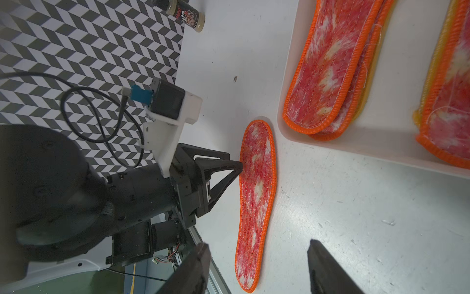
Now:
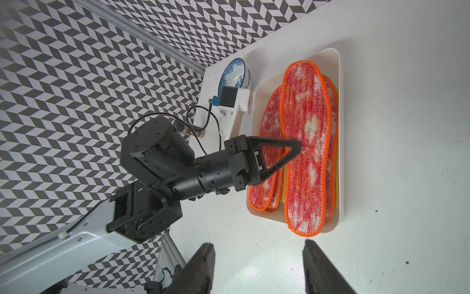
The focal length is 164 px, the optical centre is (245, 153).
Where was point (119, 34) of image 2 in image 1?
out of view
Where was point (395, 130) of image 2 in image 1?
out of view
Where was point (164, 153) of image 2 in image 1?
moved
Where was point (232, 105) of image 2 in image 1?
moved
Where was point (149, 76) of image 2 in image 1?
out of view
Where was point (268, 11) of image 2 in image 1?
out of view
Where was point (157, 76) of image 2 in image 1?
out of view
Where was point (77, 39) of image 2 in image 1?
out of view
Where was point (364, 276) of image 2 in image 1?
out of view
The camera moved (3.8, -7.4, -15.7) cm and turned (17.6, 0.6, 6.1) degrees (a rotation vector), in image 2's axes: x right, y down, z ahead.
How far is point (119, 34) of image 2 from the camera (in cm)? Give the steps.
Same point in image 1: out of view, so can't triangulate
Estimated depth ≈ 57.6 cm
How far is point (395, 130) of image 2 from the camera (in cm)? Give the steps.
Same point in image 1: out of view, so can't triangulate
Estimated depth ≈ 21.9 cm
